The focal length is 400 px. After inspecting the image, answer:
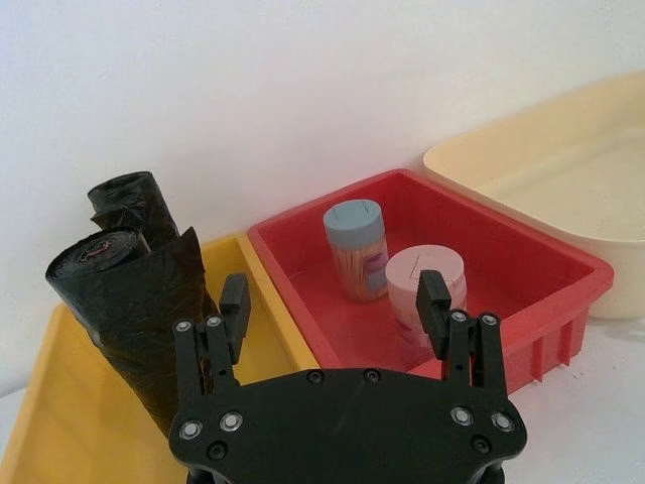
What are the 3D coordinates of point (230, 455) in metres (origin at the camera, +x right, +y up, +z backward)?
(-0.023, -0.053, -0.095)

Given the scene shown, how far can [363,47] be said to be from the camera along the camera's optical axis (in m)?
0.388

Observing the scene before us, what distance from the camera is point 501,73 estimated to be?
17.76 inches

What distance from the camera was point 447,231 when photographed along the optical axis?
35.4 centimetres

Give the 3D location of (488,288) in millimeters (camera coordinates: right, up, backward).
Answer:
(130, -42, -314)

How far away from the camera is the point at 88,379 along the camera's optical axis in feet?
0.985

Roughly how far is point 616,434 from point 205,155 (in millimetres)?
358

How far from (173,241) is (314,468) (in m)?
0.127

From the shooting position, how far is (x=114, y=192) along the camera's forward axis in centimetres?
26.0

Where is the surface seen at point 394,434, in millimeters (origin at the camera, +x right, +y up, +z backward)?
(18, -50, -99)

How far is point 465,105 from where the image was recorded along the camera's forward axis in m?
0.461

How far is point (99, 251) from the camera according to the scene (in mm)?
184

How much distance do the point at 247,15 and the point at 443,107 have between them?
236mm

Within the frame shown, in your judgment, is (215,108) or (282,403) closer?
(282,403)

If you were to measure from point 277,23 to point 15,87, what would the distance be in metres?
0.211

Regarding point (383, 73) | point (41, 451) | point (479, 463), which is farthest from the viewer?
point (383, 73)

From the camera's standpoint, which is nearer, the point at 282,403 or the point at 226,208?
the point at 282,403

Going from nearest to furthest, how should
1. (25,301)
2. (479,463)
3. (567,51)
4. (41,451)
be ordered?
1. (479,463)
2. (41,451)
3. (25,301)
4. (567,51)

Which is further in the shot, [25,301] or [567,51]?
[567,51]

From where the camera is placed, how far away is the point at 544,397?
24.8 centimetres

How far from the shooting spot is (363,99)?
410mm

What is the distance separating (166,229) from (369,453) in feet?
0.749

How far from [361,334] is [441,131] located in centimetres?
27.1
